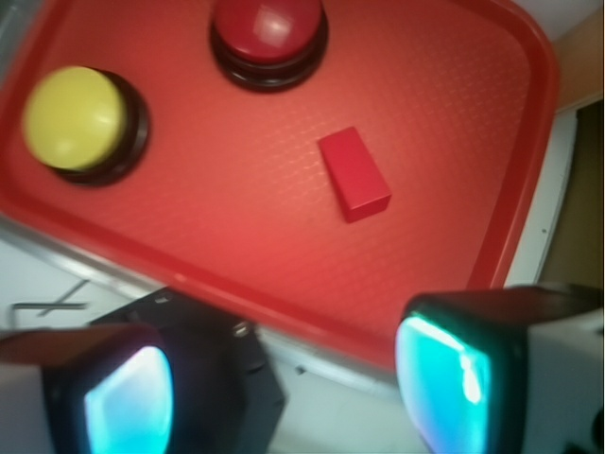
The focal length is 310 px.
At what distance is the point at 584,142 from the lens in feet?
0.731

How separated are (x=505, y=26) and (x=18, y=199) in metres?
0.401

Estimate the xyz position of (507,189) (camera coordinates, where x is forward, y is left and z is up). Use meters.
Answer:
(0.223, -0.163, 0.031)

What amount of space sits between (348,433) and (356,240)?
0.481ft

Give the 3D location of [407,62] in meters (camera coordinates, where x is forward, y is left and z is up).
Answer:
(0.227, -0.090, 0.126)

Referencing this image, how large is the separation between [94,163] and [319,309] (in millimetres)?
184

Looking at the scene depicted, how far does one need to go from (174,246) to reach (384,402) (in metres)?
0.195

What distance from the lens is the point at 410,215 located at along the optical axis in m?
0.226

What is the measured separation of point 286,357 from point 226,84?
8.04 inches

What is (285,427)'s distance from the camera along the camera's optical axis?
22.8cm

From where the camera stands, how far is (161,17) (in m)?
0.223

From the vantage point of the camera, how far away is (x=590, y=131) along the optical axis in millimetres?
218

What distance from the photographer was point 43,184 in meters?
0.222

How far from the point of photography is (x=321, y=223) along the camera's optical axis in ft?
0.739

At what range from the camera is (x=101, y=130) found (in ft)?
0.633

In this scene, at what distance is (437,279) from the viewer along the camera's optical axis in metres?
0.225

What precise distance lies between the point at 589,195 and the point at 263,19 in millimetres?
267

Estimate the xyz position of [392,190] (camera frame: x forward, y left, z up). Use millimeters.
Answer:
(226, -77, 30)
